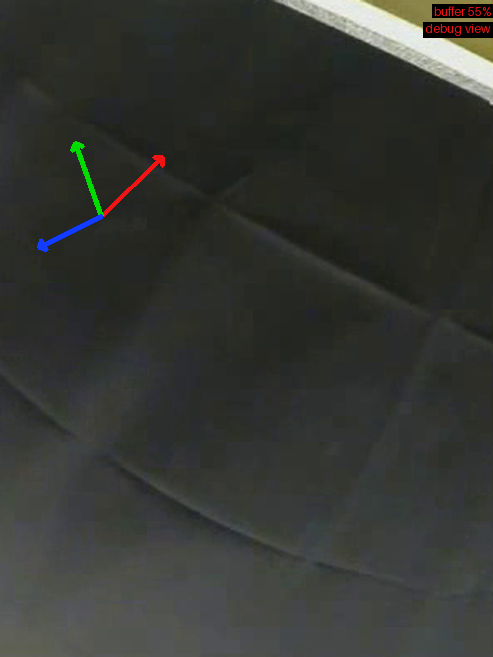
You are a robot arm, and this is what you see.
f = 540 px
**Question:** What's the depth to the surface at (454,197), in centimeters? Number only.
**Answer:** 64.3

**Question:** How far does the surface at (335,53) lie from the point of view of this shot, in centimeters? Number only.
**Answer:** 62.2

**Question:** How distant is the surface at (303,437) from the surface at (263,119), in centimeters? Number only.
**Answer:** 39.2

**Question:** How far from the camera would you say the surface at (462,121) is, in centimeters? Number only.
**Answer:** 63.4

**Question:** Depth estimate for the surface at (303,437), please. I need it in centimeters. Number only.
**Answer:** 64.8

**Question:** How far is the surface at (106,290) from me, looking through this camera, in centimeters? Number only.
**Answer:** 63.5

